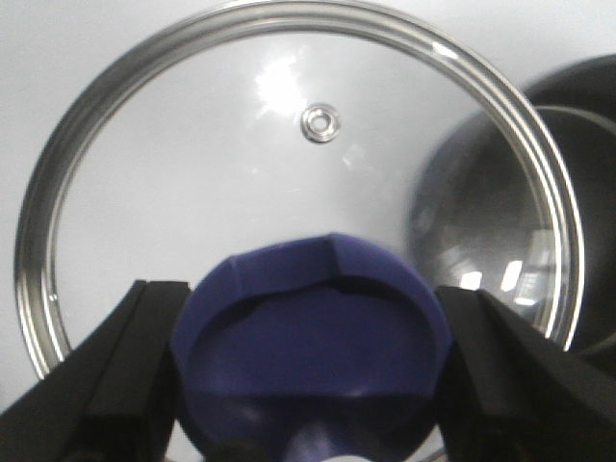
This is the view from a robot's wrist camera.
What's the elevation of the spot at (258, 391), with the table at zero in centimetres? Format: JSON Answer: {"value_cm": 20.0}
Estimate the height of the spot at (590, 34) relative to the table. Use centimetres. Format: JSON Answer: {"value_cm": 0.0}
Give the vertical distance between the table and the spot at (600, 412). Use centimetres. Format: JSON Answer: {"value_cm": 22.2}
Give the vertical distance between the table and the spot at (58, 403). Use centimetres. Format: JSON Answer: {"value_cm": 21.8}
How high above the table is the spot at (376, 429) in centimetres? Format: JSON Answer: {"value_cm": 20.0}
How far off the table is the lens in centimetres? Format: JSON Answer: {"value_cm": 28.6}
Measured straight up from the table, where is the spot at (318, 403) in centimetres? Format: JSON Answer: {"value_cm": 20.0}
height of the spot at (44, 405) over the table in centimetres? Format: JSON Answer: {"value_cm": 21.9}
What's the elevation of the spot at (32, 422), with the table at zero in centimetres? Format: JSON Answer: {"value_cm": 22.1}
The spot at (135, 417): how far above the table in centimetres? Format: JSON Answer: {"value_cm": 21.8}
